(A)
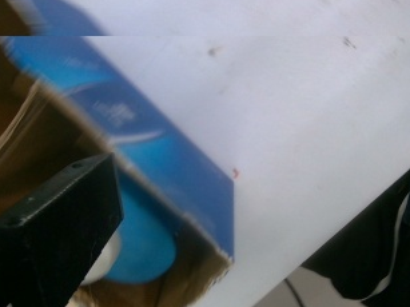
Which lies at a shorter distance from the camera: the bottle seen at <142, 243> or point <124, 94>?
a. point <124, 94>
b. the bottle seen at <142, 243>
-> b.
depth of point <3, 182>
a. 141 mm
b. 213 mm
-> b.
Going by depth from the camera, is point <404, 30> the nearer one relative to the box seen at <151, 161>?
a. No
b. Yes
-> a.
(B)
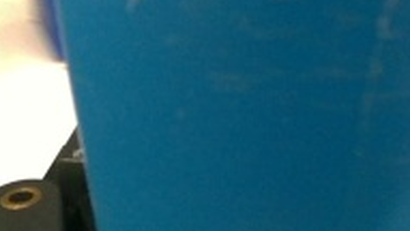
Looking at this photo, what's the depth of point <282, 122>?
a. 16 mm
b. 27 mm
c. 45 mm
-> c.
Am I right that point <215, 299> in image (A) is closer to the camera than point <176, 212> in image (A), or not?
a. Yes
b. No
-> b.
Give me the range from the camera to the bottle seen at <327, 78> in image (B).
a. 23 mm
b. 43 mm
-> b.
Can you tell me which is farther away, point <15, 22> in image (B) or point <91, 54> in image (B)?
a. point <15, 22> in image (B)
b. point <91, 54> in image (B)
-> a.
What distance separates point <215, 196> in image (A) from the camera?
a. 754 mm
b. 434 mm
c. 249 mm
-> c.
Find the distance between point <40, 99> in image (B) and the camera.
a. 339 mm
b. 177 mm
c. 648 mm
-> a.
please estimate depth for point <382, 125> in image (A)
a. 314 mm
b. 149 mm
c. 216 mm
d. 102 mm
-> a.
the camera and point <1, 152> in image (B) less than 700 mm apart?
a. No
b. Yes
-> b.
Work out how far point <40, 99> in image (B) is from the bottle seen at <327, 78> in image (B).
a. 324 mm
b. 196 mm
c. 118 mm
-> a.
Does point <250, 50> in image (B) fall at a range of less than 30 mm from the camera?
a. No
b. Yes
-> a.
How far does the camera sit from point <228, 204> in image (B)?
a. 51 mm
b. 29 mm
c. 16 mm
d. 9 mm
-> a.
